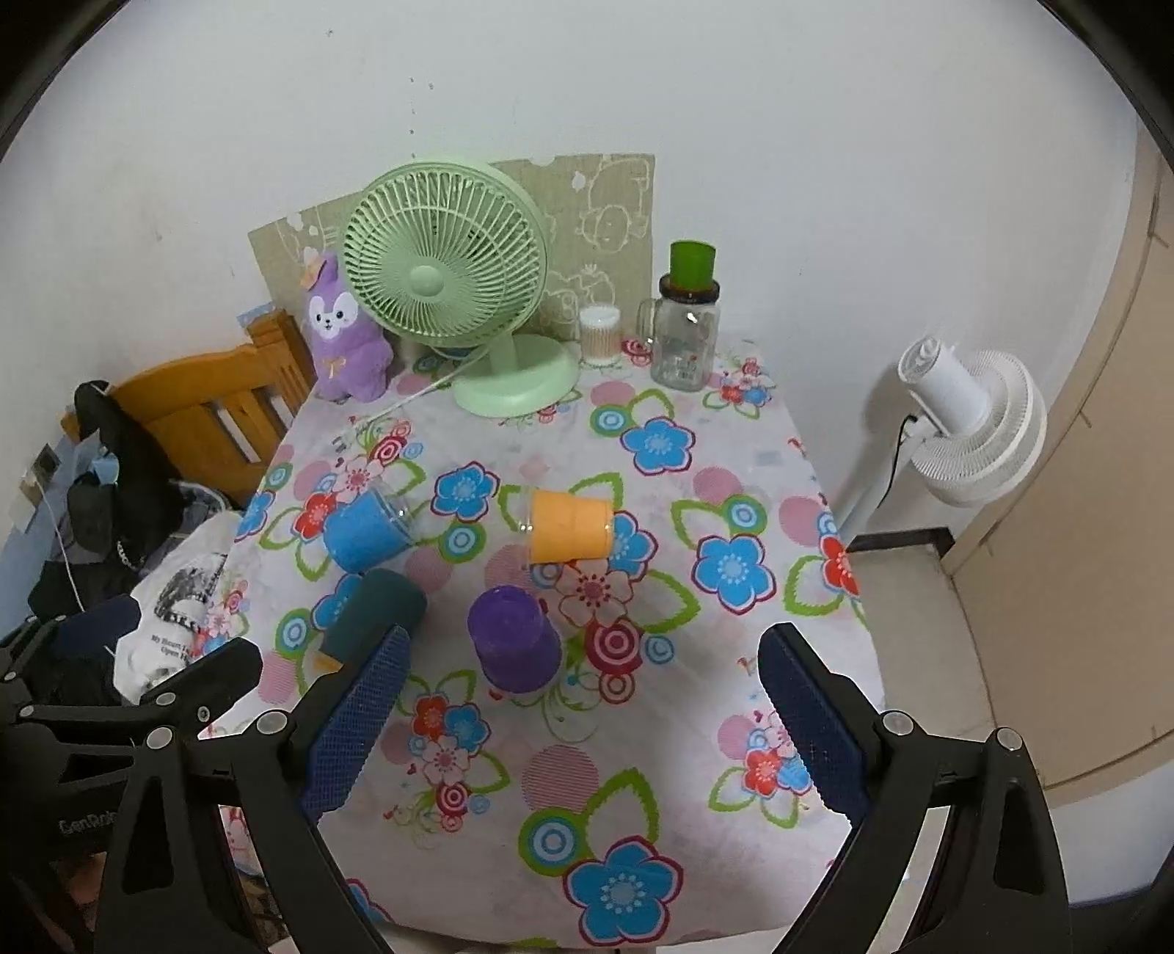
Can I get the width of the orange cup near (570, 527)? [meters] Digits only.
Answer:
0.070
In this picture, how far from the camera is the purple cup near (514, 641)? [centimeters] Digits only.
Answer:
29.4
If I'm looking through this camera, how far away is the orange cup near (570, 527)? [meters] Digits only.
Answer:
0.376
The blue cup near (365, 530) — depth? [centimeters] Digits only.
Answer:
38.5
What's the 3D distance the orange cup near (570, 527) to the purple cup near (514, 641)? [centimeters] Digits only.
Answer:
11.6
